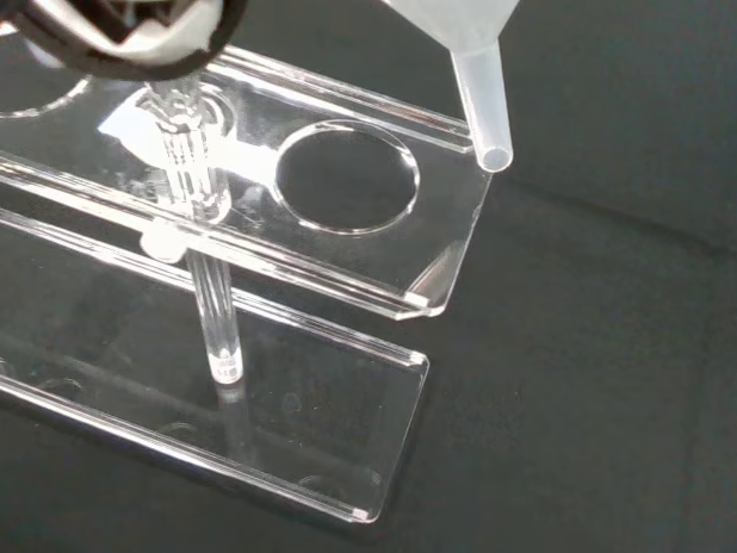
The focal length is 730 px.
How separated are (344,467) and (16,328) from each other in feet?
0.628

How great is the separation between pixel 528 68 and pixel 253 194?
0.384 metres

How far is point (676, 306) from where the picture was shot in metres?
0.443

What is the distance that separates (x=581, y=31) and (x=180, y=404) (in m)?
0.422

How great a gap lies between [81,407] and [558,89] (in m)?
0.389

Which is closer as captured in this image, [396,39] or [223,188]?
[223,188]

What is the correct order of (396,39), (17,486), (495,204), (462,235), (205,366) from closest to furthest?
1. (462,235)
2. (17,486)
3. (205,366)
4. (495,204)
5. (396,39)

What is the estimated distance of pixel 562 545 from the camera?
35.9 centimetres

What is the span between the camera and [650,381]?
41.3 cm

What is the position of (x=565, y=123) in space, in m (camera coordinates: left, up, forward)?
(-0.141, 0.109, 0.522)

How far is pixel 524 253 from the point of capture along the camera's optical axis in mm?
454

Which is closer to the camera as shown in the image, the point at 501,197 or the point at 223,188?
the point at 223,188

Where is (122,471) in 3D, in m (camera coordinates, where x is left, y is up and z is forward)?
(0.120, -0.096, 0.359)

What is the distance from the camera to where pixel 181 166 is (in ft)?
0.747

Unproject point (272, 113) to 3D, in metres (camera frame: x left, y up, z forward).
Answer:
(0.032, 0.054, 0.243)

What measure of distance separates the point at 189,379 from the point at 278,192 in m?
0.194

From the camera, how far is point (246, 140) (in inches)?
9.30

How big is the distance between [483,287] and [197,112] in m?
0.245

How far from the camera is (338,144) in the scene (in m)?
0.240

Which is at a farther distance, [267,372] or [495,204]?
[495,204]

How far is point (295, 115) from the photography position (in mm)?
244

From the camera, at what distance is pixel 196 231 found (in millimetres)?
221

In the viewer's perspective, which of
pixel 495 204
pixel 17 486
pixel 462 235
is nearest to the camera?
pixel 462 235
